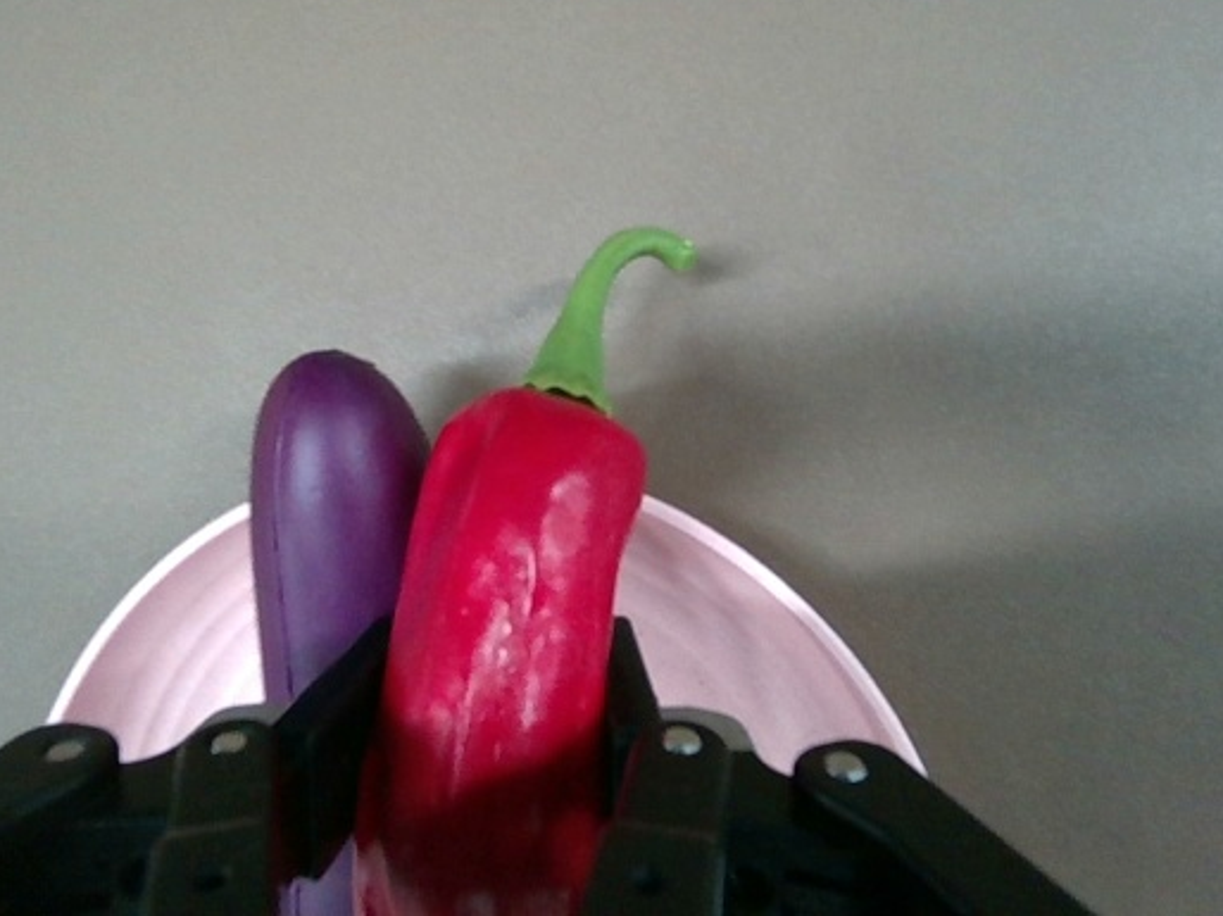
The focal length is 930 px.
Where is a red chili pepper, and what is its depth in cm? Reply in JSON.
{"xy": [500, 631], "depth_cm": 11.8}
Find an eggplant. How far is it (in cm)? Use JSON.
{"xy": [329, 512], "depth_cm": 15.2}
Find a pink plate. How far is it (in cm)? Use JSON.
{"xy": [738, 607], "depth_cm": 18.6}
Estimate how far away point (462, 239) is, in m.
0.218
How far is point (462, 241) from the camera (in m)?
0.218
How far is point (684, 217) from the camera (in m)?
0.210
